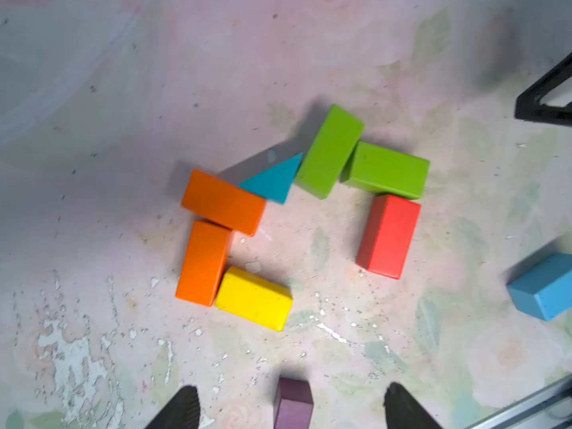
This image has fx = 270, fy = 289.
tool-frame up/down offset to the purple cube (mm) = 130 down
tool-frame up/down offset to the teal triangle (mm) = 27 up
the red brick seen at x=387, y=236 horizontal side vs hand = right
jaw tips to the purple cube forward along the gripper's pointing direction (mm) = 71
the yellow brick seen at x=252, y=299 lateral position vs fingertips (mm) = 32 left
